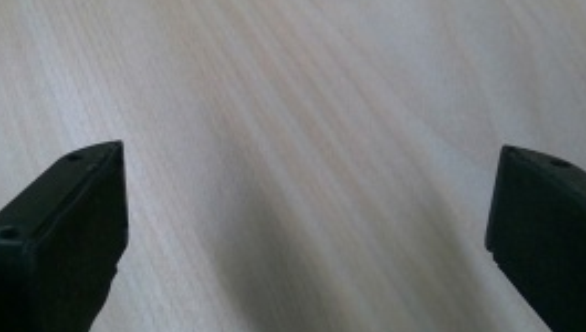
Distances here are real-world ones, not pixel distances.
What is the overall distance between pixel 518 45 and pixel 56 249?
12.3 cm

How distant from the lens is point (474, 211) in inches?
4.95

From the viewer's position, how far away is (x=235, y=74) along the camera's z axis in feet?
0.45

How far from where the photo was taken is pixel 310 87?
0.14 m

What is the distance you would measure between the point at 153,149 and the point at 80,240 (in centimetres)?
6.5

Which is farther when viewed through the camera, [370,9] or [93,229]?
[370,9]

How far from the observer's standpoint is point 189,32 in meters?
0.14

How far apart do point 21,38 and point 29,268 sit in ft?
0.38

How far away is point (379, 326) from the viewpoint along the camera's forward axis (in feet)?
0.41

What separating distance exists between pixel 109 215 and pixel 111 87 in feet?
0.23

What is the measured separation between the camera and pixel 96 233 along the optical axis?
0.258 feet

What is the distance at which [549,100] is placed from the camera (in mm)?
129

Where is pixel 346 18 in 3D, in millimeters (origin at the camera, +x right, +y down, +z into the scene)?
(15, -43, 138)

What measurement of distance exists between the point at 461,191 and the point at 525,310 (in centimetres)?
3.1

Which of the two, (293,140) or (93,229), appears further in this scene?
(293,140)

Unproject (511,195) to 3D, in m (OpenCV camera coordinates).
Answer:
(0.037, 0.005, 0.085)

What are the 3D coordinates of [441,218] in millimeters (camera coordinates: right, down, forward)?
(37, 13, 126)

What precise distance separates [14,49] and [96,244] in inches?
4.01

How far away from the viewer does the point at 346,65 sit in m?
0.14

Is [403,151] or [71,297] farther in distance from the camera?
[403,151]

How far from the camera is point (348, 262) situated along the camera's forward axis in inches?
4.97
